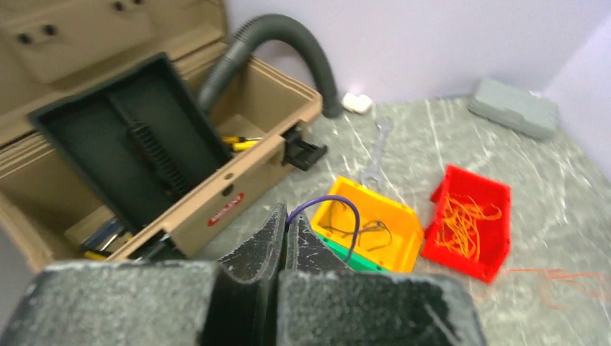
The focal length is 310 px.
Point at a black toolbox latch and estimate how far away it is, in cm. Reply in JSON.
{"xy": [304, 154], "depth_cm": 50.9}
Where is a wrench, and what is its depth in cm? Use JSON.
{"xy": [372, 174], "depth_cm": 65.5}
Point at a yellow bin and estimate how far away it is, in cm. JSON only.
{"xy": [389, 244], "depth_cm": 56.3}
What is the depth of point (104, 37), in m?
0.439
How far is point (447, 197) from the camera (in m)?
0.547
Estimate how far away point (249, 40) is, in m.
0.555
